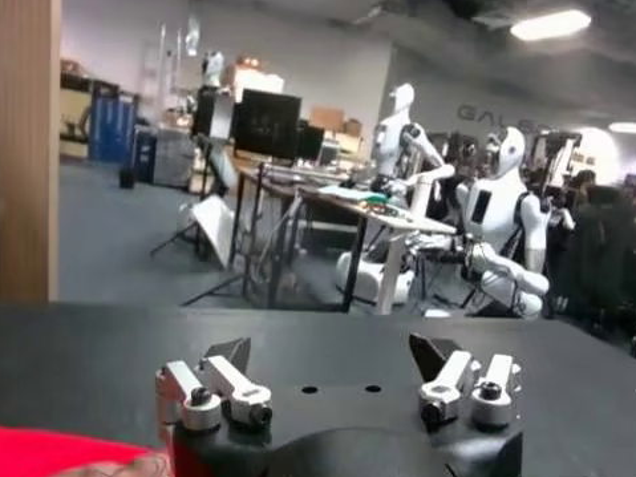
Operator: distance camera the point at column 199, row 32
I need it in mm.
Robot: Close to 6700 mm.
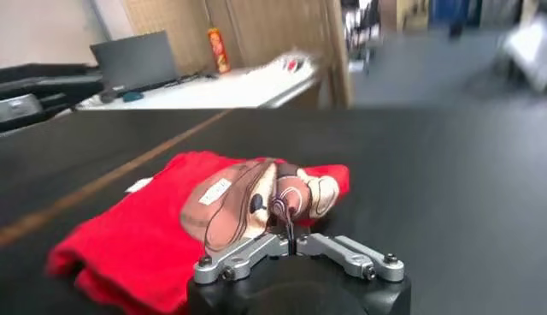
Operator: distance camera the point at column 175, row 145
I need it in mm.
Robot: Close to 533 mm.
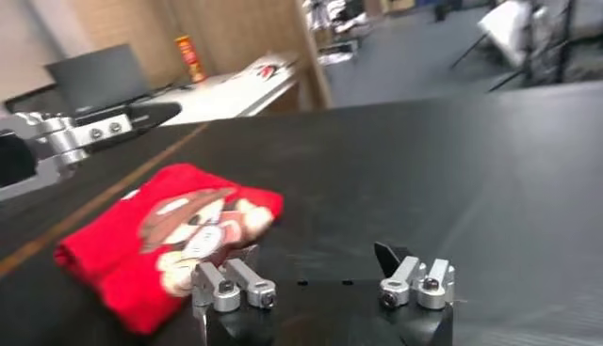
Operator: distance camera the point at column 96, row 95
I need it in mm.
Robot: Close to 1454 mm.
